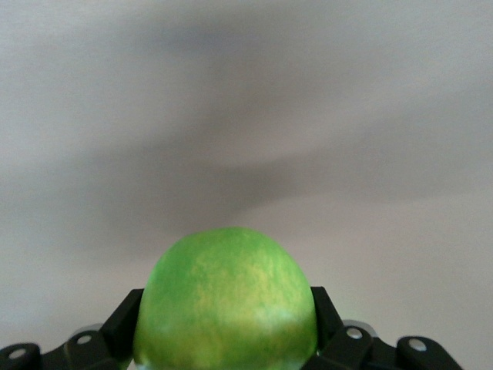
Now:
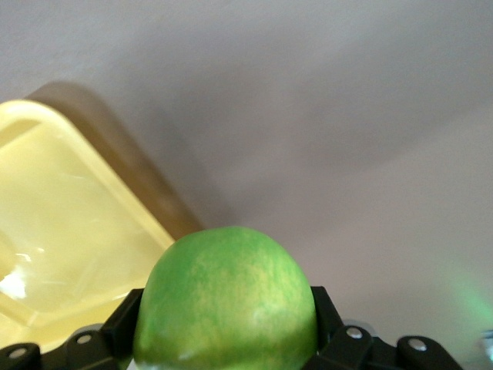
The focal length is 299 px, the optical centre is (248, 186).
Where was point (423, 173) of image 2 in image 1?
[130, 238]
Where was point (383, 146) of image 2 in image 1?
[85, 209]
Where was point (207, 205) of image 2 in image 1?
out of view
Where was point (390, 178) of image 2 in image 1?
[102, 235]
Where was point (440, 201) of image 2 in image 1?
[153, 262]
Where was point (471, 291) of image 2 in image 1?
hidden
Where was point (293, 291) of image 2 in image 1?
moved
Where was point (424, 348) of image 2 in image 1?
on the gripper
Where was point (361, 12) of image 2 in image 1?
[23, 104]
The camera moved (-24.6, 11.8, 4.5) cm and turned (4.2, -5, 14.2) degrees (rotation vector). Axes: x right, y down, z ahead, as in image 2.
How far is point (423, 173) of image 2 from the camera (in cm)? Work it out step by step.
Same point in image 1: (130, 238)
Lens distortion: small
Without the rotation = (130, 238) rotated by (-4.2, 5, -14.2) degrees = (176, 283)
Shift in x = 176 - 423 = -247 px
Pixels from centre = 176 - 248 = -72 px
Depth = (focal length * move right - pixels from centre * move ahead) / shift = (299 * (-24.6) - (-72) * 4.5) / (-247) = (-7355.4 - (-324)) / (-247) = -7031.4 / (-247) = 28.5 cm
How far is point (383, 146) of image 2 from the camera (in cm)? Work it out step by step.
Same point in image 1: (85, 209)
Lens distortion: small
Without the rotation = (85, 209) rotated by (-4.2, 5, -14.2) degrees = (128, 265)
Shift in x = 128 - 383 = -255 px
Pixels from centre = 128 - 248 = -120 px
Depth = (focal length * move right - pixels from centre * move ahead) / shift = (299 * (-24.6) - (-120) * 4.5) / (-255) = (-7355.4 - (-540)) / (-255) = -6815.4 / (-255) = 26.7 cm
